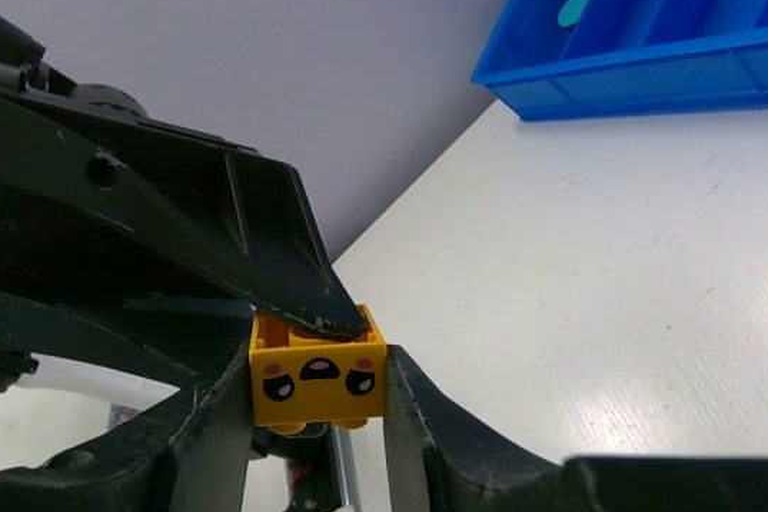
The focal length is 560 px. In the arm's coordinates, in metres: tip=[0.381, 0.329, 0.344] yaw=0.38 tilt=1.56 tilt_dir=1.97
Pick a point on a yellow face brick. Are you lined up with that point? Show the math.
Yellow face brick: pixel (316, 368)
Where the gripper would land if lowered vertically: (320, 353)
Gap right in the picture: about 0.008 m
Gap up in the picture: about -0.011 m
Picture right, in the arm's axes = (cos(yaw), sin(yaw)) = (cos(0.38), sin(0.38)) = (0.929, 0.371)
Picture up, in the arm's axes = (-sin(yaw), cos(yaw)) = (-0.371, 0.929)
Move = gap right * picture right + gap up * picture up = 0.008 * (0.929, 0.371) + (-0.011) * (-0.371, 0.929) = (0.012, -0.007) m
Target = tip + move = (0.381, 0.329) + (0.012, -0.007) = (0.393, 0.322) m
Distance to move = sqrt(0.012^2 + (-0.007)^2) = 0.014 m
Lined up (within 0.02 m)? 0.014 < 0.02, so yes
